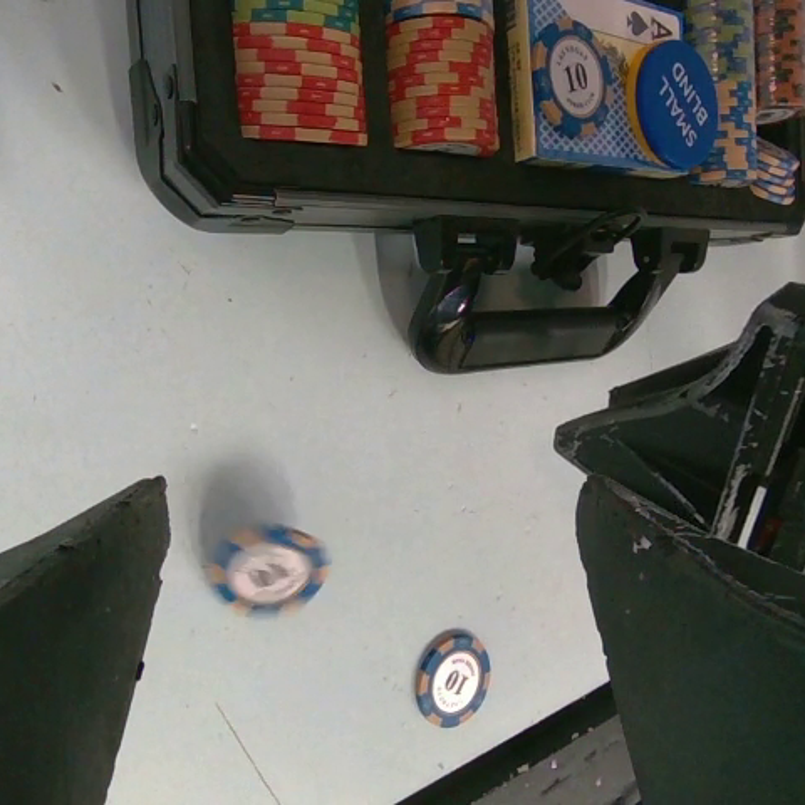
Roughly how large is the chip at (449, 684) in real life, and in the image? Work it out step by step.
Physical span ≈ 4.1 cm
Edges: (436, 725), (467, 633)
Span in pixels = √((467 − 436)² + (725 − 633)²) = 97 px
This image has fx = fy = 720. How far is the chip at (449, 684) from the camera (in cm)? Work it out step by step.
Depth = focal length × physical span / span in pixels = 720 × 4.1 / 97 = 30.4 cm
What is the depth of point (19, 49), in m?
0.214
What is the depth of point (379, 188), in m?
0.223
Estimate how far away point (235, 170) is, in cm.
19.8
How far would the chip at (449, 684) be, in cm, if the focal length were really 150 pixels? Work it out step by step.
Depth = focal length × physical span / span in pixels = 150 × 4.1 / 97 = 6.3 cm
